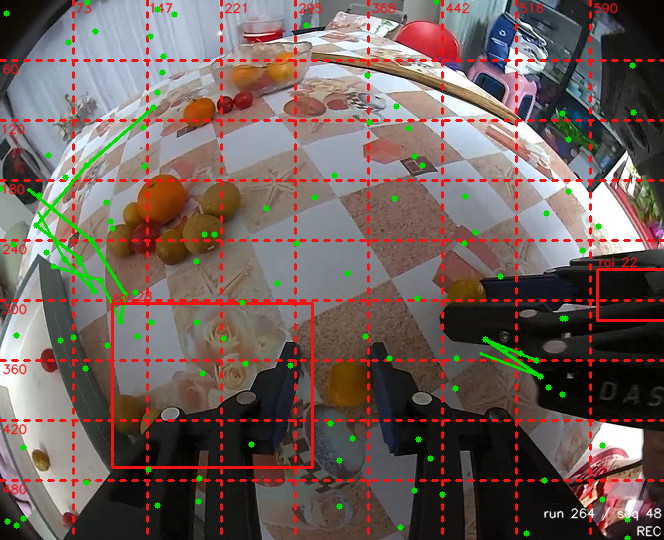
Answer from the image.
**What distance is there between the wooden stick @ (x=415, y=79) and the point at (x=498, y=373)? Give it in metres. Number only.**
0.348

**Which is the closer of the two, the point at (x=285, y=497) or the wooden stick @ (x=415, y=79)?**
point at (x=285, y=497)

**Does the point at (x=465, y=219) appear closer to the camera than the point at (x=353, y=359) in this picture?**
Nope

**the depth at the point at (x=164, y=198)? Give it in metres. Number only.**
0.142

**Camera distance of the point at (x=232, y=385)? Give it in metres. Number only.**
0.119

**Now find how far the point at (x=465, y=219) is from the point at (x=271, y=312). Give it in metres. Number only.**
0.142

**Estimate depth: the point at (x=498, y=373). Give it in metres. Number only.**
0.120

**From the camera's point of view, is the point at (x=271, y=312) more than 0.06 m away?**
Yep

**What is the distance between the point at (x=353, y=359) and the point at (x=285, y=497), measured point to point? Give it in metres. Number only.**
0.084

